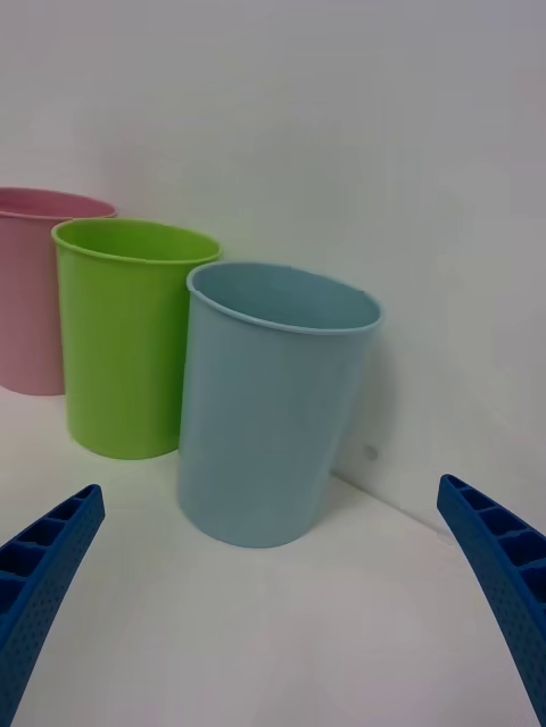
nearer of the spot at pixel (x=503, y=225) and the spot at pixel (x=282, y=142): the spot at pixel (x=503, y=225)
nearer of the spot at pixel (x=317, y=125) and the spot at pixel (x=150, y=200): the spot at pixel (x=317, y=125)
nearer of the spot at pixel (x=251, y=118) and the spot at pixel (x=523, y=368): the spot at pixel (x=523, y=368)
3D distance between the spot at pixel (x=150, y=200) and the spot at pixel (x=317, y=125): 24 centimeters
